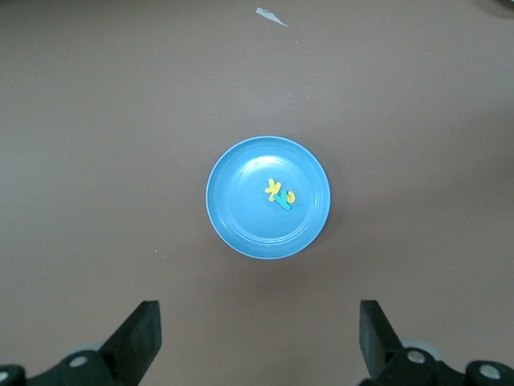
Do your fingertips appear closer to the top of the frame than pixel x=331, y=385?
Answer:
yes
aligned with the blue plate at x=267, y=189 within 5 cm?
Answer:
yes
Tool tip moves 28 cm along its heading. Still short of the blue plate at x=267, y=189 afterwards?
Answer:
yes
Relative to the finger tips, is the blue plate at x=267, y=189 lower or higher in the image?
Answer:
higher
